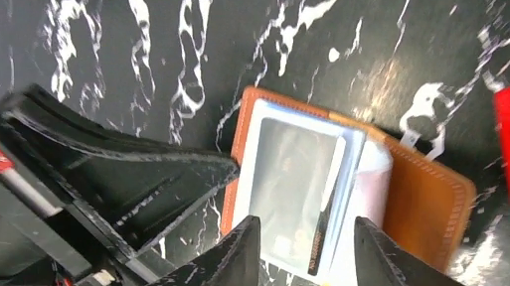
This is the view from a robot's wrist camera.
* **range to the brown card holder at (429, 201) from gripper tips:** 0.08 m
